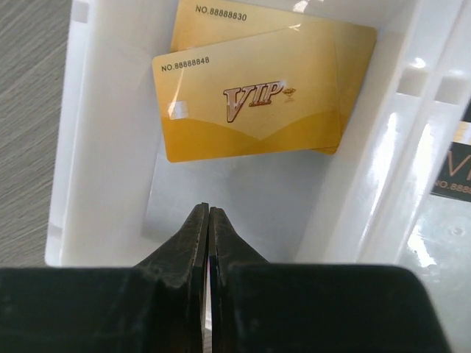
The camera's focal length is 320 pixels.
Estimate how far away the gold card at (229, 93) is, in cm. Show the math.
Real span ≈ 8.4 cm
Edges: (158, 100), (336, 83)
Span in pixels = √((336 - 158)² + (100 - 83)²) = 179 px
Depth = focal length · real span / span in pixels = 320 · 8.4 / 179 = 15.0 cm
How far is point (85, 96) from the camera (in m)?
0.122
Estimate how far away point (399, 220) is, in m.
0.098
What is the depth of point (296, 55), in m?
0.141
